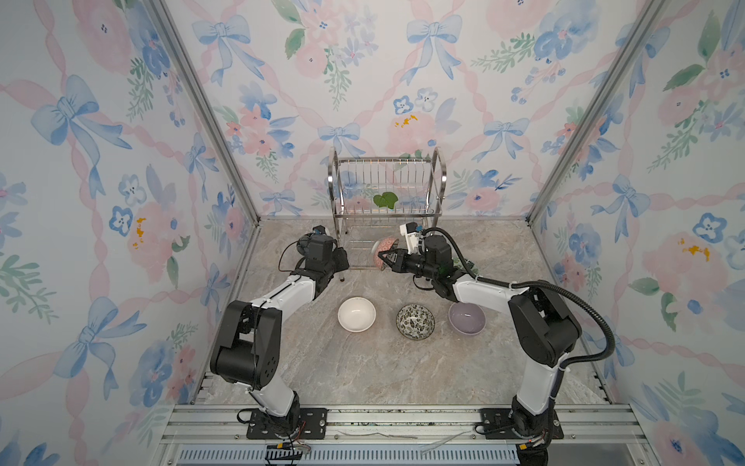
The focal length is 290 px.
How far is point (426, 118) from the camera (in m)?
0.944
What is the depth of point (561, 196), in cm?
108.6
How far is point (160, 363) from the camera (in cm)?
72.5
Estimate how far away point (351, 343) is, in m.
0.895
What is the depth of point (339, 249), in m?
0.847
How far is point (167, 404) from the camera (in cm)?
75.9
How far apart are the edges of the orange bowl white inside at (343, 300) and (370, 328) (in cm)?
12.1
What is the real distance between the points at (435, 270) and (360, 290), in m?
0.354
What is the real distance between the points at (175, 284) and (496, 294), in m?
0.800
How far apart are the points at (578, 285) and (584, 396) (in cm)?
35.9
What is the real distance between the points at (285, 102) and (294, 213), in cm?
47.1
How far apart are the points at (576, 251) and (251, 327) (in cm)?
104.4
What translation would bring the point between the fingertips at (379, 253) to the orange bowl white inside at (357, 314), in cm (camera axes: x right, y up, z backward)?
-7.2, -19.7, -4.5
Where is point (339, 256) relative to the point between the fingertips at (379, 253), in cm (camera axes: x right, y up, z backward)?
-11.9, -0.7, 3.3
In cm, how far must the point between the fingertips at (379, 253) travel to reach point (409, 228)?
12.6
